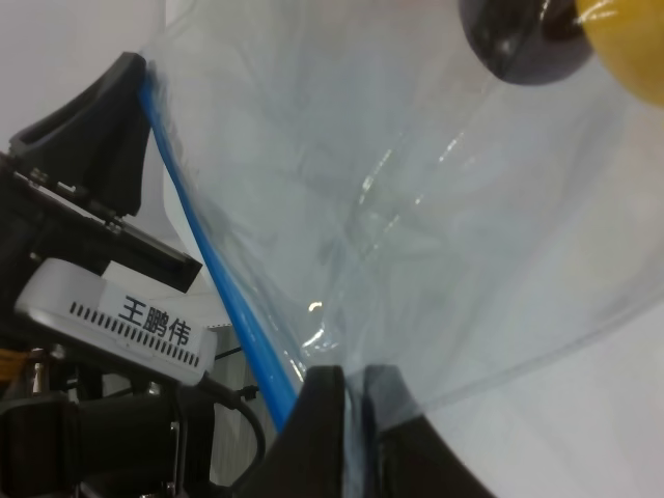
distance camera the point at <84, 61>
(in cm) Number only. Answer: 82.7
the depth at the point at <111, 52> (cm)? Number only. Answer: 83.1
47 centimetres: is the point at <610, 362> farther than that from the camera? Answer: no
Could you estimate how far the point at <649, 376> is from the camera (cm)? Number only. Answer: 19.4
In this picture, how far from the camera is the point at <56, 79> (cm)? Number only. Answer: 82.8
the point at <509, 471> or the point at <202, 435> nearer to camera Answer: point at <509, 471>
